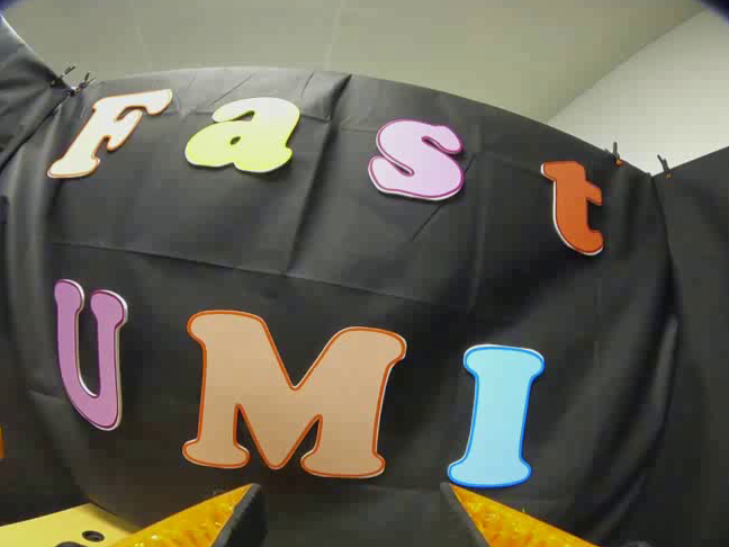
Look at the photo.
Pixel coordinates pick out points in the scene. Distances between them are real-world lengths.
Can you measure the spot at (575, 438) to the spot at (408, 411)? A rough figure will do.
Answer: The distance is about 35 centimeters.
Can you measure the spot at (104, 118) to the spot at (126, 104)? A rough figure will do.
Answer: The distance is about 7 centimeters.
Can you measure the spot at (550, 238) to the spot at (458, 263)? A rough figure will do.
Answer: The distance is about 24 centimeters.
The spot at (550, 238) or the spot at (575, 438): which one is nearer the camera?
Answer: The spot at (575, 438) is closer.
